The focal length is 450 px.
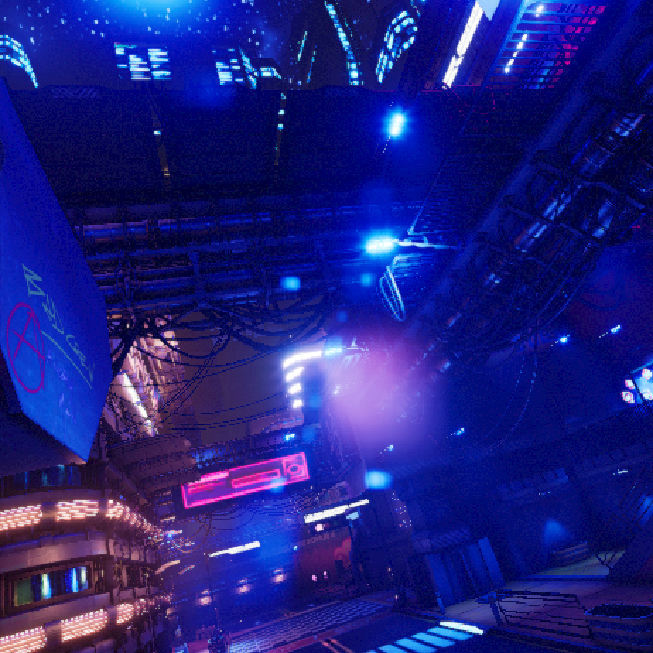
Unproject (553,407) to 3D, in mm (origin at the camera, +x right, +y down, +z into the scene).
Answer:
(15686, 5721, 30812)

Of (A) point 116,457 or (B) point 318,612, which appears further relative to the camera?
(B) point 318,612

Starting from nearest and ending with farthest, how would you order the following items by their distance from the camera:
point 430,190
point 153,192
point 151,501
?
point 430,190, point 153,192, point 151,501

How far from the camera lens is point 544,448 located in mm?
29539

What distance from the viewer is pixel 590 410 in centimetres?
3105

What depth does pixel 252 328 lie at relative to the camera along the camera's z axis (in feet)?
59.0

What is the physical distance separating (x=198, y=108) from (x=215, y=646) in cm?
2985

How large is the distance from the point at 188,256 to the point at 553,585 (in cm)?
2282

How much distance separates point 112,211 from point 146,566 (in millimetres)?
26683

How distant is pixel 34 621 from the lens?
16887mm

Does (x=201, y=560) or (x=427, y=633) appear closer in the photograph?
(x=427, y=633)

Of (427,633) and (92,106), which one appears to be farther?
(427,633)

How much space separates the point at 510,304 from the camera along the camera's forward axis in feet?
52.0

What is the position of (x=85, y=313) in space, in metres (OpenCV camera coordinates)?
(-6.08, -0.29, 11.52)

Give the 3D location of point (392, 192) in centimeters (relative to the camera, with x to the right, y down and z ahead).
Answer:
(304, -605, 2155)

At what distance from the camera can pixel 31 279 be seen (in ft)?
26.0

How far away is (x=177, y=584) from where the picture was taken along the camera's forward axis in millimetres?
53543

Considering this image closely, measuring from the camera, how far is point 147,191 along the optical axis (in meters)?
18.3

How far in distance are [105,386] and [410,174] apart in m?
16.0

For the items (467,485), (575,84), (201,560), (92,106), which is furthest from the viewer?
(201,560)

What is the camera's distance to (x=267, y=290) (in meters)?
17.4

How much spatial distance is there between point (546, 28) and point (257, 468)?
146 feet

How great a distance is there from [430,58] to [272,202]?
38260 millimetres
